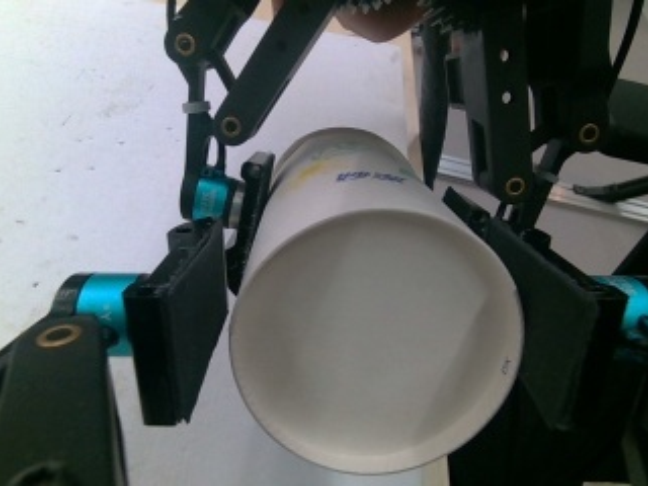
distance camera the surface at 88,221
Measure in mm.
247 mm

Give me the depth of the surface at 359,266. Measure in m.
0.074 m

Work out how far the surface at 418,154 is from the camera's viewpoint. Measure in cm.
32.3 cm

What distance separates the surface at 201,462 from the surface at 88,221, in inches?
5.8 in

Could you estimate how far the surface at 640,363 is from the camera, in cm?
6.8 cm

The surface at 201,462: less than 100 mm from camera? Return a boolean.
false

